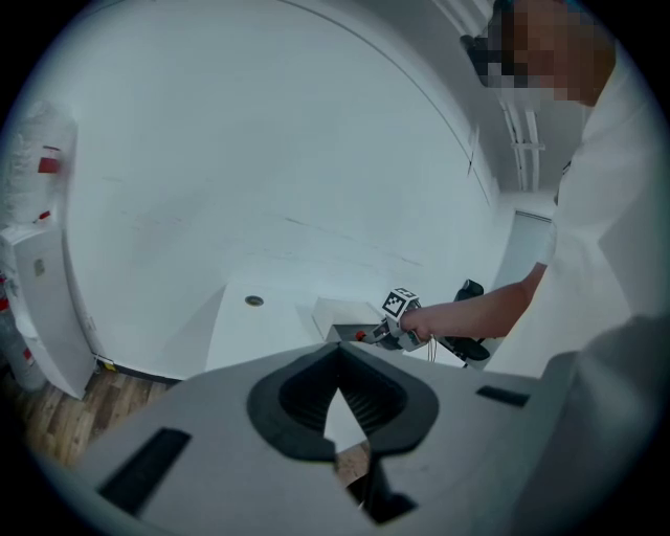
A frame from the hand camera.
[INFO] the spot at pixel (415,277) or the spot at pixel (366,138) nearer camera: spot at pixel (366,138)
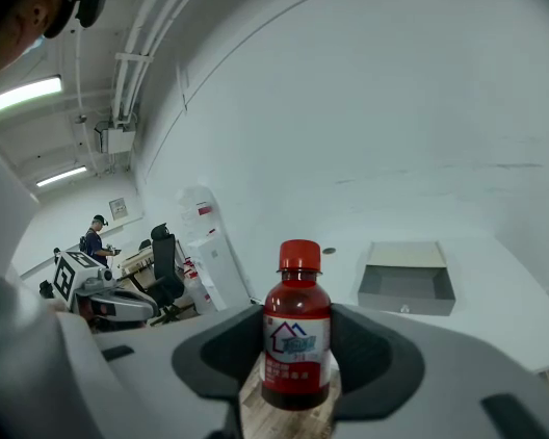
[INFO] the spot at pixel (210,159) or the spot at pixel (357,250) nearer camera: spot at pixel (357,250)
